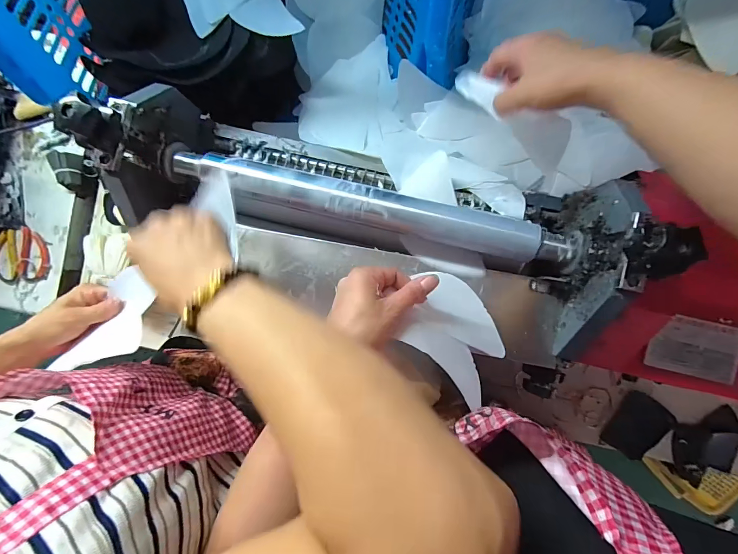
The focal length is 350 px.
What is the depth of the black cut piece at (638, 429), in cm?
57.1
